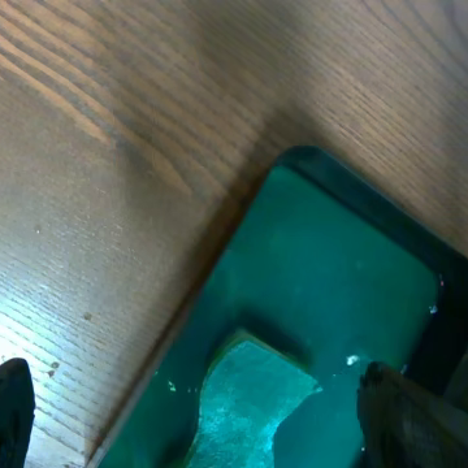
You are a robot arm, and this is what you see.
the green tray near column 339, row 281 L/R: right
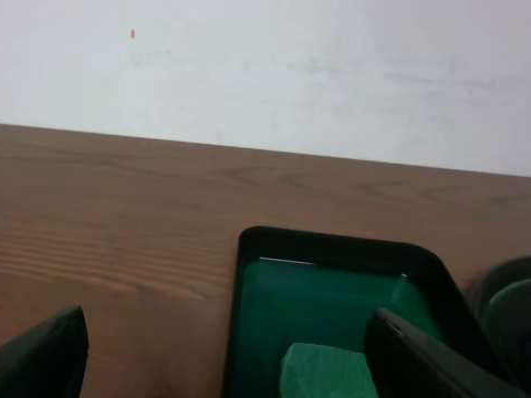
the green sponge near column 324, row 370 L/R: right
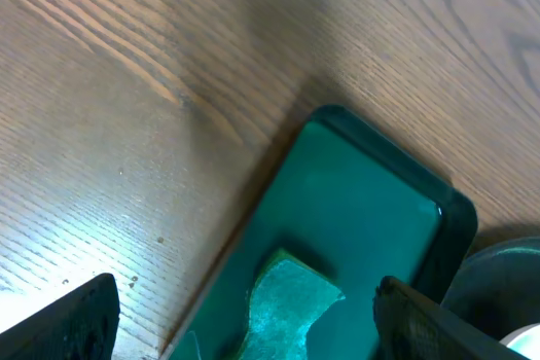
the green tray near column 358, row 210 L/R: right
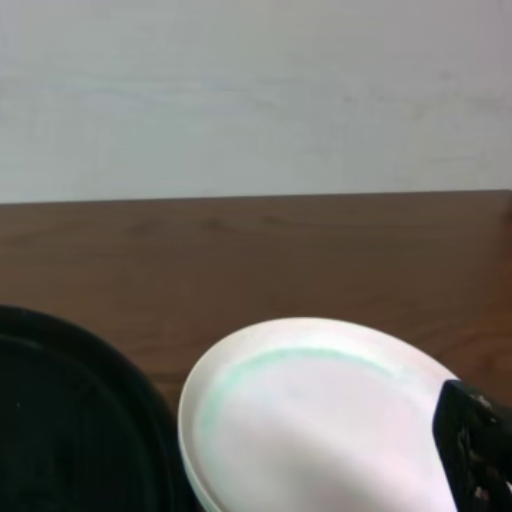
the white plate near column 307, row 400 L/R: right
